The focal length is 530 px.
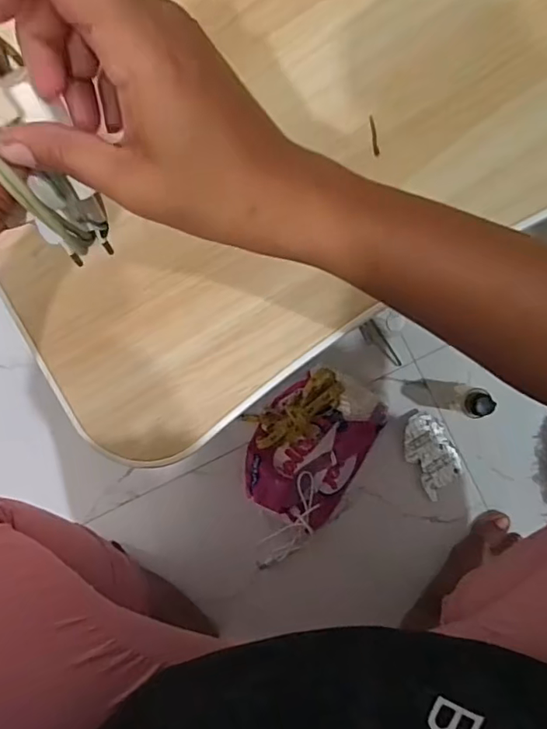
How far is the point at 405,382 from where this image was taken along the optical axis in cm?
62.5

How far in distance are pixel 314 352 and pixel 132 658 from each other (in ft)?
0.815

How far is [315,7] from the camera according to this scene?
0.390 m

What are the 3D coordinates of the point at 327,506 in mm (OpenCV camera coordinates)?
(65, 173, 626)

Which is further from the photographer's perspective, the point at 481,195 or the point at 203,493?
the point at 203,493

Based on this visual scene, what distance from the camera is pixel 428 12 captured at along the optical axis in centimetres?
38.2

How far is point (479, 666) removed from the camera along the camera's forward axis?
0.856ft

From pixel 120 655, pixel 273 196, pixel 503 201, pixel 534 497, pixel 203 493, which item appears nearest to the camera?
pixel 273 196

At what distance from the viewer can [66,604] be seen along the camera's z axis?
322mm

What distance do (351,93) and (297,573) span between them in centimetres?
51.2

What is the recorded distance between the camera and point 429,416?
60.8 cm

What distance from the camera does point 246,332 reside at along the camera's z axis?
0.391 meters

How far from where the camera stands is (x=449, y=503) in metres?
0.609

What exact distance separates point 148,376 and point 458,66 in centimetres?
29.9

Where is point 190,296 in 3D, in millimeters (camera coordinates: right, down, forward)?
(-61, -48, 391)

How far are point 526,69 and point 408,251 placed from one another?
8.26 inches

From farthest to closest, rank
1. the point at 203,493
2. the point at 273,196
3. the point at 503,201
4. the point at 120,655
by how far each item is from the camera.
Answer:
the point at 203,493 → the point at 503,201 → the point at 120,655 → the point at 273,196

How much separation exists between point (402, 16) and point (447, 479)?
0.446m

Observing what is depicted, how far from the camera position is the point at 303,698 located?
264mm

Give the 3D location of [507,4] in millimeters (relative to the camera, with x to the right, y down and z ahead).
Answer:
(151, -230, 373)

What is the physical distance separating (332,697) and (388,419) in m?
0.373

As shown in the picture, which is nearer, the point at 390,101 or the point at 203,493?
the point at 390,101

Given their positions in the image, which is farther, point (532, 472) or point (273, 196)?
point (532, 472)
